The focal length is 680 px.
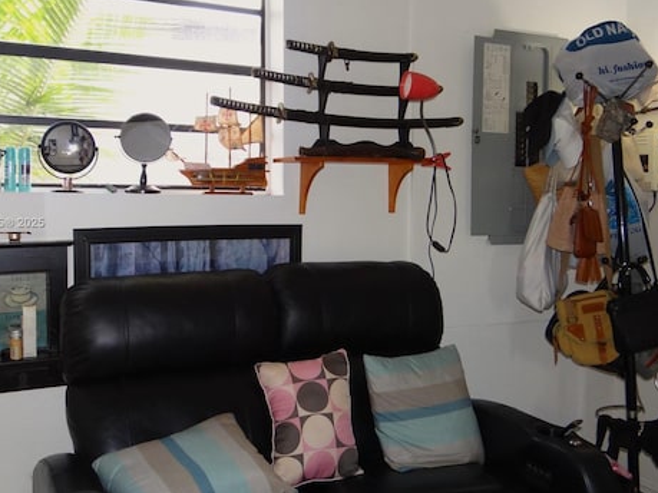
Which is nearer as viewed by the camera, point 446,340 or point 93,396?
point 93,396

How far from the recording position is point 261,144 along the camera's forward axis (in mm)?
3087

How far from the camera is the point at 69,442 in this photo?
259 cm

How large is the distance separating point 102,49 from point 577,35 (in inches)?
94.3

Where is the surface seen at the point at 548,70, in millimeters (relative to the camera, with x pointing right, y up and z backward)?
(1109, 889, -3435)

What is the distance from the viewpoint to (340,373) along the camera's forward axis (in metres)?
2.48

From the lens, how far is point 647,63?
2.97 m

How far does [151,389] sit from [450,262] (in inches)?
62.7

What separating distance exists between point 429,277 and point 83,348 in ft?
4.53

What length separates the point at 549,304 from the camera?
3246mm

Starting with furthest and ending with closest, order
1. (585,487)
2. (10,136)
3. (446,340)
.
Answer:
(446,340) > (10,136) > (585,487)

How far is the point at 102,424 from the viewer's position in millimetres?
2161

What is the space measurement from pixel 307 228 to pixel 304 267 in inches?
14.6

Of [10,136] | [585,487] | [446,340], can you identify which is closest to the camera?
[585,487]

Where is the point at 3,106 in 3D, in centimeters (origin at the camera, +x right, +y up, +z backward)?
(-127, 55, -263)

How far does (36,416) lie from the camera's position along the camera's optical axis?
2.52 metres

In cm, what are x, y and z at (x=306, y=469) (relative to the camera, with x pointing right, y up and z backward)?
(-8, -74, -231)

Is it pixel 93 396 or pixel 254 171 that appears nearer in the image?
pixel 93 396

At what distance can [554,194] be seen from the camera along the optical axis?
3176 mm

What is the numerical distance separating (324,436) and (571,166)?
171 cm

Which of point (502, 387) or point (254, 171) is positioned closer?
point (254, 171)

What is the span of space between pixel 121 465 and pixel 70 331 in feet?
1.65

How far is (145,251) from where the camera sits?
2692mm
